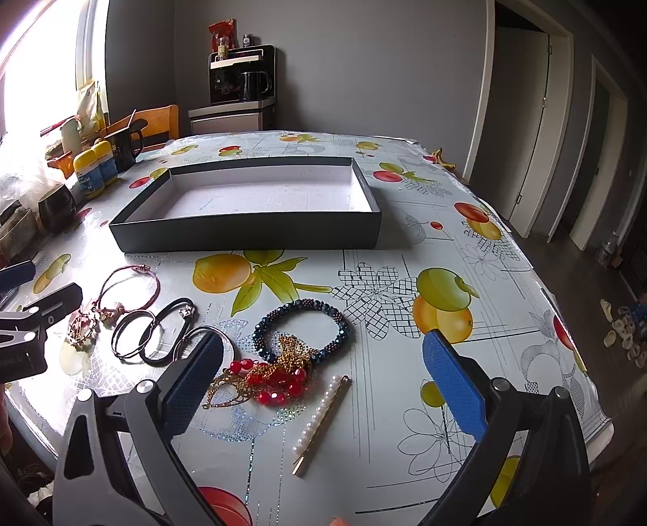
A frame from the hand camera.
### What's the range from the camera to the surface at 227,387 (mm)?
around 134 millimetres

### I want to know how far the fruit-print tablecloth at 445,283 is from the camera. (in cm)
around 20.8 centimetres

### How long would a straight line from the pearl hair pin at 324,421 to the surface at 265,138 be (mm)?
around 645 millimetres

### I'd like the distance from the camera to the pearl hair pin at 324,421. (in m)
around 0.122 metres

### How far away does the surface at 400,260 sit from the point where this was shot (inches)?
around 9.1 inches

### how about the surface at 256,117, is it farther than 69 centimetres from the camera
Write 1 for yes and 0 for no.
1

